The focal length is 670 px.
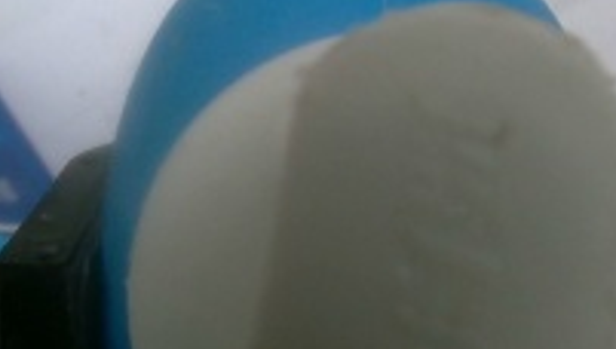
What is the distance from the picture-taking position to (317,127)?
2.24 inches

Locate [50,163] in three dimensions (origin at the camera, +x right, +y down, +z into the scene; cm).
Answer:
(-18.4, -0.8, 46.1)

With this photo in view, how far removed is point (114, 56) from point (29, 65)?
6.2 centimetres

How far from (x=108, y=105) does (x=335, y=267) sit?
0.434 m

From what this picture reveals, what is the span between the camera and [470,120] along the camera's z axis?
0.187ft

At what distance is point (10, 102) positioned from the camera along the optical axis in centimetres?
45.9

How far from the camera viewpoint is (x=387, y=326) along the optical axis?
59 millimetres

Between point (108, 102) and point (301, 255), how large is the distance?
1.423 feet

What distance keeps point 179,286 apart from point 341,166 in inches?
0.72

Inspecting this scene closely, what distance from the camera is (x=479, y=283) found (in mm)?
59

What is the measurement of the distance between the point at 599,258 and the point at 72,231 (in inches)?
2.23

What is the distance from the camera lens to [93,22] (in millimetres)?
461

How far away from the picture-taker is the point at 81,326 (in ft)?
0.250

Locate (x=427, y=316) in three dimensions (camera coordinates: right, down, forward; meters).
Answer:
(0.010, 0.012, 0.059)

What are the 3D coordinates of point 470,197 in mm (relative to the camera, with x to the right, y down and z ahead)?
(14, 2, 58)

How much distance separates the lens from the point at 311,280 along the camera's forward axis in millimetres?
58

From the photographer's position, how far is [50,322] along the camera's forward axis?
0.074m
